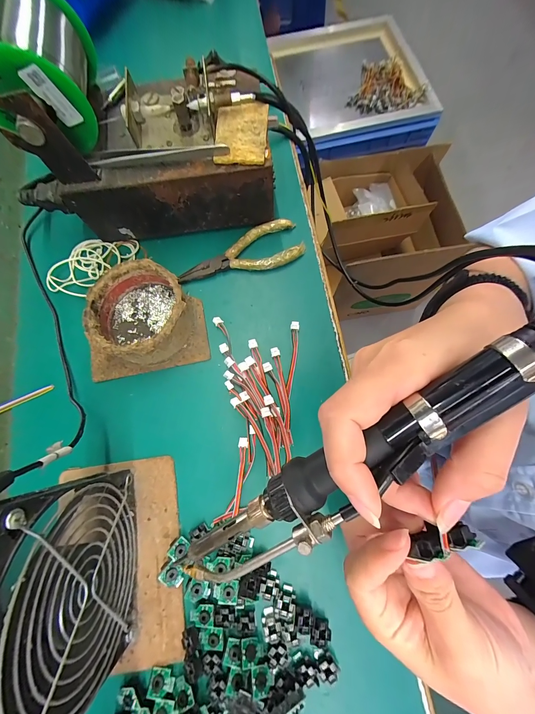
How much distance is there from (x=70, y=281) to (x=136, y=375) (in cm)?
12.3

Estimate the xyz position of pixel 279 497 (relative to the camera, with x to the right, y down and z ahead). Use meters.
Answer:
(0.005, 0.060, 0.120)

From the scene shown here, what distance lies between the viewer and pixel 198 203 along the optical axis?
25.4cm

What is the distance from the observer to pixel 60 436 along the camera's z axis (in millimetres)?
237

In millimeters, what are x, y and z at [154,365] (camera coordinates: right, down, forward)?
(-104, 7, 258)

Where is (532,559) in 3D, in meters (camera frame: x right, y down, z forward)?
(0.167, 0.128, 0.175)

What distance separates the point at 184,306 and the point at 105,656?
0.237m

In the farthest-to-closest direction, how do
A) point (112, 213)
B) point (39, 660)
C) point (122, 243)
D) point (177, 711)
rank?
point (122, 243) > point (112, 213) > point (177, 711) > point (39, 660)

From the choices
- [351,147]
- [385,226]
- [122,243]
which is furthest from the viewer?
[351,147]

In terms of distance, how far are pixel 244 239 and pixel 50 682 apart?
32.1cm

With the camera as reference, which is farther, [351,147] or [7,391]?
[351,147]

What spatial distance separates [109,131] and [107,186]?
5.7 centimetres

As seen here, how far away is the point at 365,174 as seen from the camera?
80.7cm

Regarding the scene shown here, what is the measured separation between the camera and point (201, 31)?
0.400 metres

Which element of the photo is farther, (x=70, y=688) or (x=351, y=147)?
(x=351, y=147)

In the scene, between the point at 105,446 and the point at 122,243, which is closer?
the point at 105,446

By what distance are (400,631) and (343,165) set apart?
37.05 inches

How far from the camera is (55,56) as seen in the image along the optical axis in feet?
0.605

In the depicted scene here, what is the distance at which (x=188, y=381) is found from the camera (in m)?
0.258

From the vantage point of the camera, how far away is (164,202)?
24.7cm

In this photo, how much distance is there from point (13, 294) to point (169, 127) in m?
0.224

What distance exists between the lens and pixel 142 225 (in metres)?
0.271

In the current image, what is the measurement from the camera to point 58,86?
0.184m
